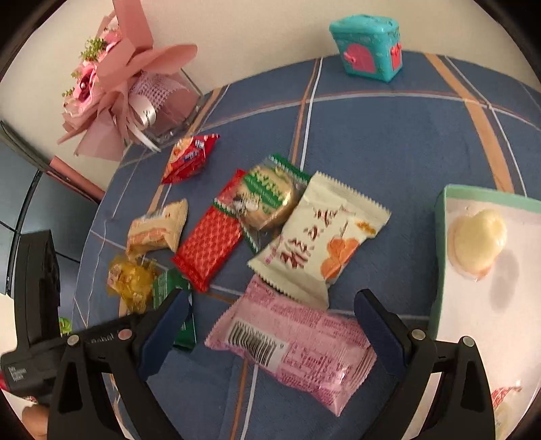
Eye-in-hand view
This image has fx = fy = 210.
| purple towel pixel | Purple towel not found. |
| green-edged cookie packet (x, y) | (x=271, y=199) |
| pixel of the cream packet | (x=318, y=237) |
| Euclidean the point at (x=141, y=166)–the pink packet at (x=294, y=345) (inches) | 19.2 |
